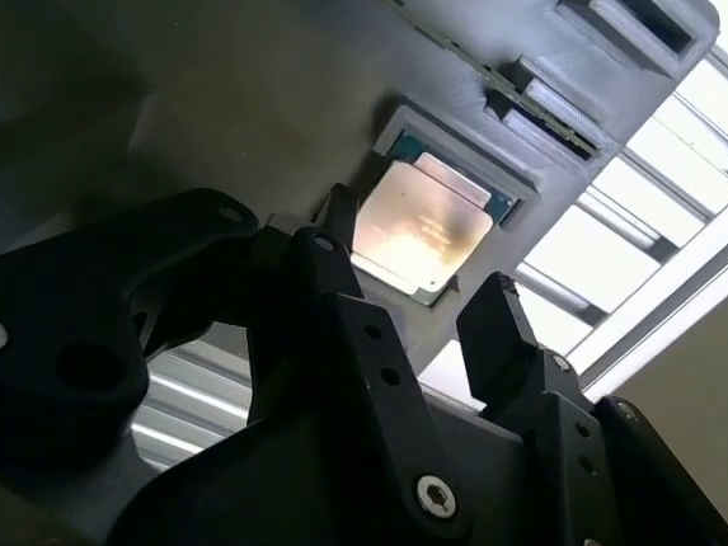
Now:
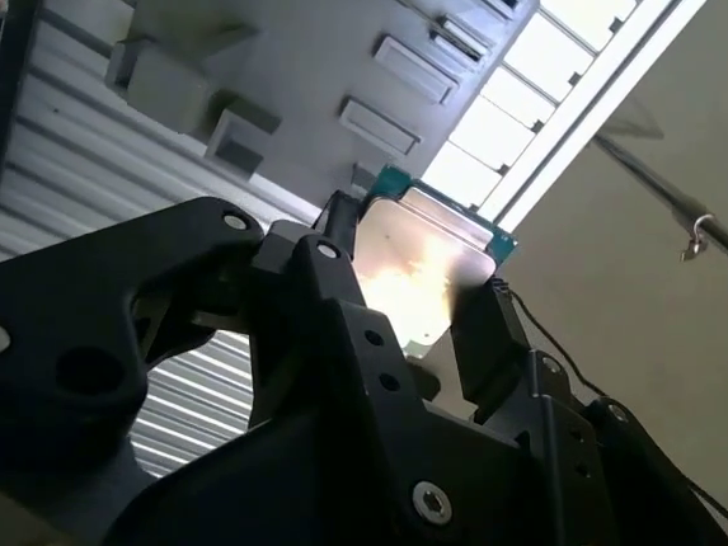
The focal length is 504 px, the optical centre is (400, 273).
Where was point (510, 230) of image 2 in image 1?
hidden
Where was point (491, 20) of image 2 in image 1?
[612, 71]
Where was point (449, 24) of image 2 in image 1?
[530, 83]
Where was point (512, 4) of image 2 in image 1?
[676, 41]
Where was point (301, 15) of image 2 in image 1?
[224, 64]
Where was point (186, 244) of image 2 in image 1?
on the gripper
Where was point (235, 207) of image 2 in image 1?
on the gripper
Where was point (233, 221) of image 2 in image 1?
on the gripper
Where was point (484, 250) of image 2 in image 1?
moved
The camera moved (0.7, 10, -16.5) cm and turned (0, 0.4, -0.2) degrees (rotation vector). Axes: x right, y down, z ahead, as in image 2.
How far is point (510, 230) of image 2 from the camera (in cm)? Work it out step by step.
Match in image 1: hidden, so can't triangulate
Depth by eye ≈ 41.3 cm
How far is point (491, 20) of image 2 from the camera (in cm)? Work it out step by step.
Match in image 1: (612, 71)
Lens distortion: small
Without the rotation = (612, 71) rotated by (0, -0.4, 0.2) degrees = (609, 72)
Disparity in x = 609 - 491 = 118 px
Pixels from centre = 609 - 400 = 209 px
Depth = (focal length · move right - pixels from centre · move ahead) / disparity = (504 · 0.7 - 209 · (-16.5)) / 118 = (352.8 - (-3448.5)) / 118 = 3801.3 / 118 = 32.2 cm
